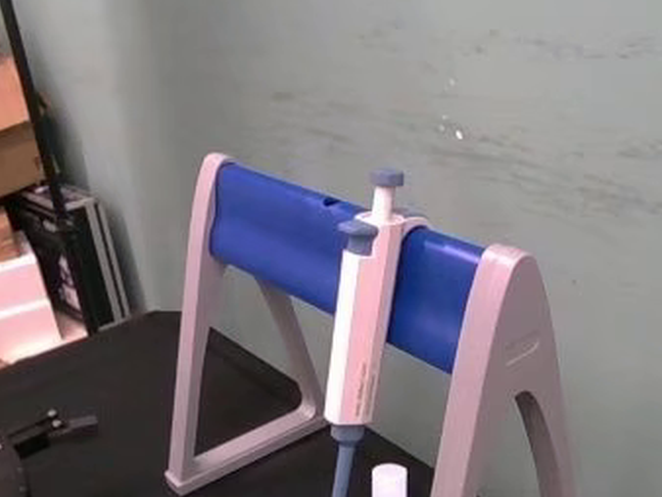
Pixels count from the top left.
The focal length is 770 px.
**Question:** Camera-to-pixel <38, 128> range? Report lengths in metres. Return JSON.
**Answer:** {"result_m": 1.16}

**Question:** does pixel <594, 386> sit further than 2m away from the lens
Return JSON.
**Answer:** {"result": false}

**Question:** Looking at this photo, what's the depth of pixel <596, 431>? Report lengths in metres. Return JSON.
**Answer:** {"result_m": 0.84}

